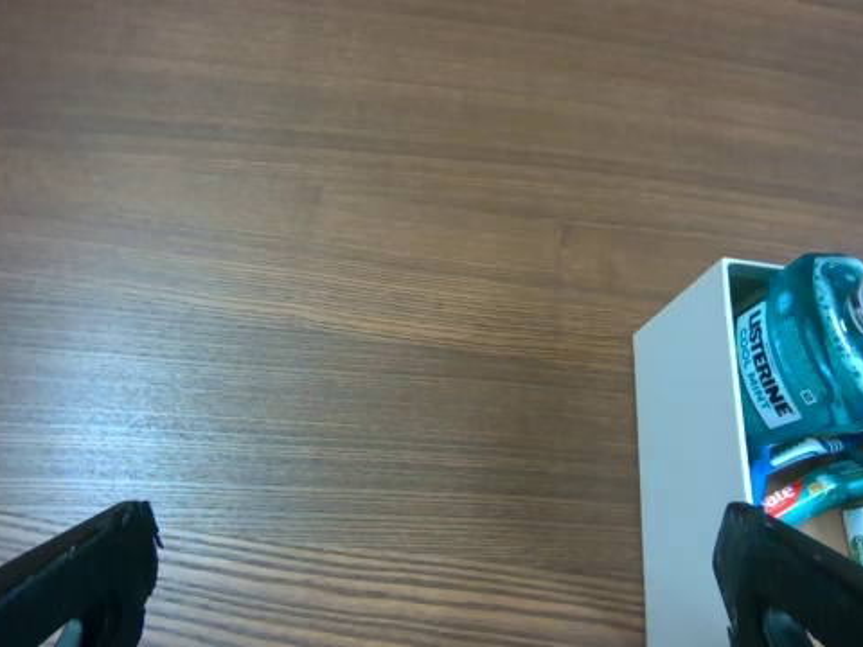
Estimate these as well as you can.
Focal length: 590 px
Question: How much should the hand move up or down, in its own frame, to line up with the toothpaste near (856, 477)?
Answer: Down: 15 cm.

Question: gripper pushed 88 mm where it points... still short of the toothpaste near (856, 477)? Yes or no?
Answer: Yes.

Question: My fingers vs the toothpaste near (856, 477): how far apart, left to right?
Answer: Right: 24 cm.

